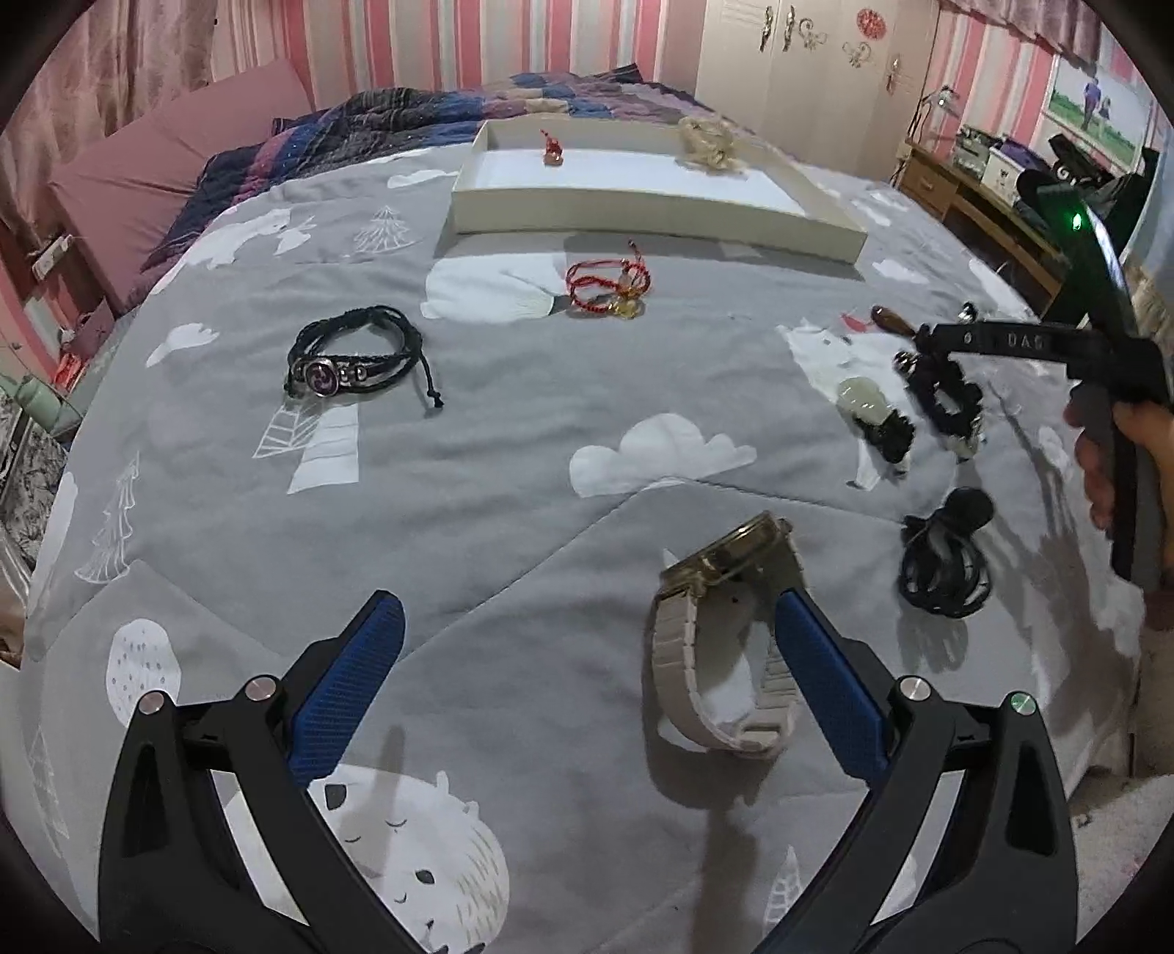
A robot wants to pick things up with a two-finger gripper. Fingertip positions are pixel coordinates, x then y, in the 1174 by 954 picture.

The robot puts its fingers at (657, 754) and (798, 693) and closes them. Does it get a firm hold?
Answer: Yes

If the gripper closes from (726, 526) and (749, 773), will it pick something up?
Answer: Yes

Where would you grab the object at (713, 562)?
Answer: [[614, 643], [712, 646]]

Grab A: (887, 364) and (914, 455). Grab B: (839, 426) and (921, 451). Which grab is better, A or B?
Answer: B

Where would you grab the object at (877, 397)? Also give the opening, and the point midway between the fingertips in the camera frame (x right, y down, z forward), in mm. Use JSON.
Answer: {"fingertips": [[847, 360], [912, 489]], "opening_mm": 88, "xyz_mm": [157, -26, 206]}

